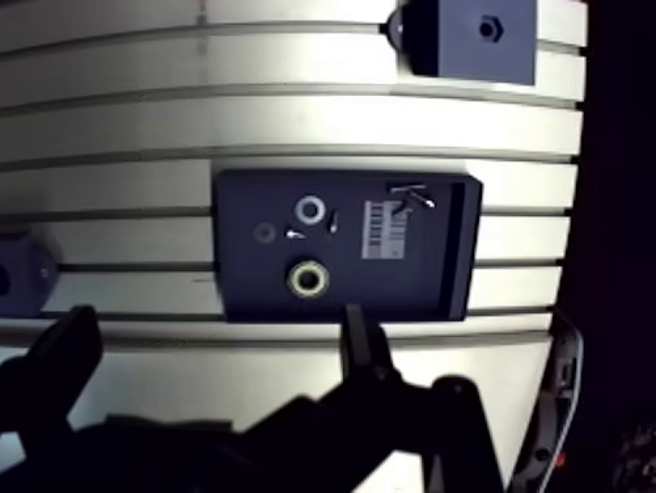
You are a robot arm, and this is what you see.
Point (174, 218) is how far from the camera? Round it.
around 0.41 m
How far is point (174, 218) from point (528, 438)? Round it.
around 0.45 m
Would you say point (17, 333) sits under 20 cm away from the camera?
no
